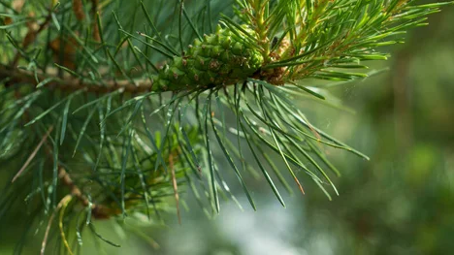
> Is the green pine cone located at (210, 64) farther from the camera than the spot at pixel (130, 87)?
no
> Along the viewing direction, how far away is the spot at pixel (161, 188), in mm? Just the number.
416
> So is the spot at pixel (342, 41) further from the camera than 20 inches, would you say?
no
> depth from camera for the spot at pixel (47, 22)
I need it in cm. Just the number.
39.3
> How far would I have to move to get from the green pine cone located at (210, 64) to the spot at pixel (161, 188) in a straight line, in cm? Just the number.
10.2
